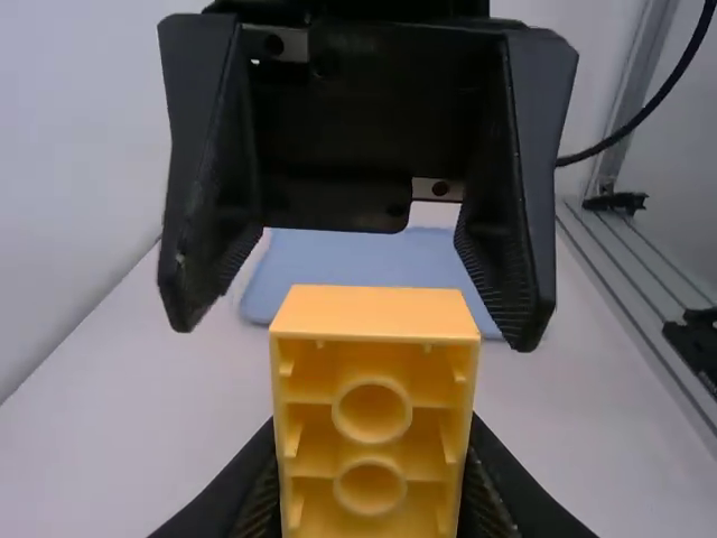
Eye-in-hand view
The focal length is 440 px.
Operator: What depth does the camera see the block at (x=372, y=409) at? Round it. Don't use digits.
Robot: seven centimetres
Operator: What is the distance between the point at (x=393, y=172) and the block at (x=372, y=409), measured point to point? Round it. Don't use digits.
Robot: nine centimetres
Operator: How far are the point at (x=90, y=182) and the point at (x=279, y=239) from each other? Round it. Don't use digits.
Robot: twenty-seven centimetres
